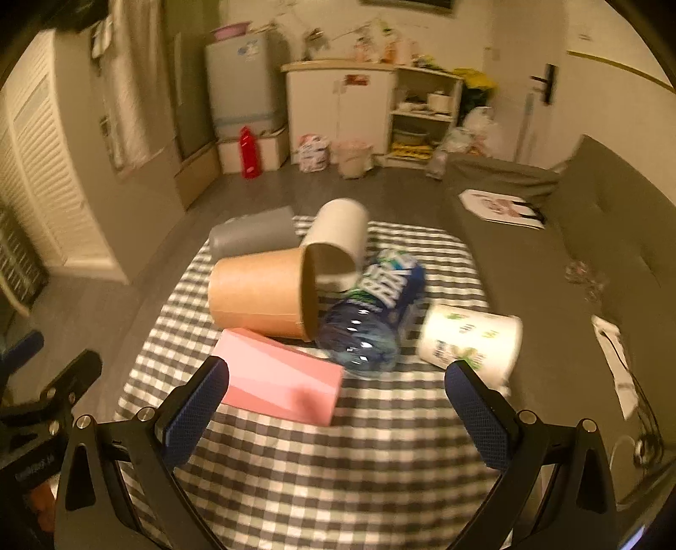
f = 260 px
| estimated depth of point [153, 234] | 111.8 centimetres |
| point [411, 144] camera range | 170.7 centimetres |
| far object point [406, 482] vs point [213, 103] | point [213, 103] |
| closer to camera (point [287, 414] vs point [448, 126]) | point [287, 414] |
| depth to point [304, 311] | 21.6 centimetres |
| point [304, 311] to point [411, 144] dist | 192.6 centimetres |
